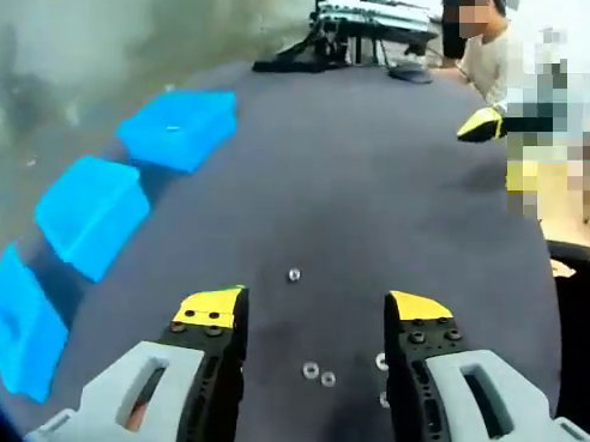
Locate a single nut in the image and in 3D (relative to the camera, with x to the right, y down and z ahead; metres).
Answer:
(293,277), at (-0.002, 0.043, 0.190)

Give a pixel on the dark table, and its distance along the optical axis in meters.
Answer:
[348,183], 0.251 meters

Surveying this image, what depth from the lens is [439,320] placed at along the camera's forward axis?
7.6cm

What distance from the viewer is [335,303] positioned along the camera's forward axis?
6.85 inches

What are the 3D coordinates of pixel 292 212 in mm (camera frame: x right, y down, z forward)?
(-3, -8, 234)

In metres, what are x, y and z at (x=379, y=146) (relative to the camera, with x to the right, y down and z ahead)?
(0.102, -0.089, 0.288)

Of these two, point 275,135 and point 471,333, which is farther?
point 275,135

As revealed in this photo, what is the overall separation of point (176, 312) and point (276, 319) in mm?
80

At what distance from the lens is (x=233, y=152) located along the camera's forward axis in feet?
1.010

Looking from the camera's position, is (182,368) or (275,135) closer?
(182,368)

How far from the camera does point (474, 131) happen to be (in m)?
0.179

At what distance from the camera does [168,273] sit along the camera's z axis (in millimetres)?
202

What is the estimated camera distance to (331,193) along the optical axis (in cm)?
24.5

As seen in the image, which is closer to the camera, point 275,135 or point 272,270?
point 272,270

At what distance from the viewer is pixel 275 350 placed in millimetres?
156

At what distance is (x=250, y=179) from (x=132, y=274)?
0.525 feet

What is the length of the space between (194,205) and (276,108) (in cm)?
22.1

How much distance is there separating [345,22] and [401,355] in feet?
2.071

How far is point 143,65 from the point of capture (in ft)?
1.401
